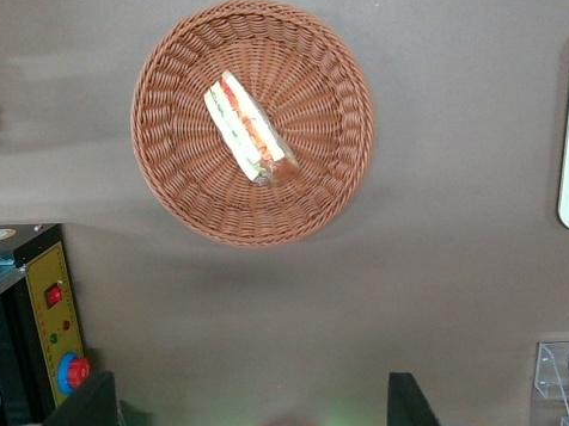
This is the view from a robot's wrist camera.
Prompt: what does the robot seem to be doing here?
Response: It looks like a pick-and-place job, either putting food into a container or taking it out.

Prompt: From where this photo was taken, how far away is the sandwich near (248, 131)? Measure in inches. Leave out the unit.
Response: 20.4

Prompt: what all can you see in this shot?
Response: A wicker basket with a wrapped sandwich, a black and yellow machine with a red knob, a clear plastic piece, a white edge at the right and dark gripper fingers.

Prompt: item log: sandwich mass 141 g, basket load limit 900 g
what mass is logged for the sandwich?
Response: 141 g

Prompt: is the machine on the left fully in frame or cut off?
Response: cut off by the left edge

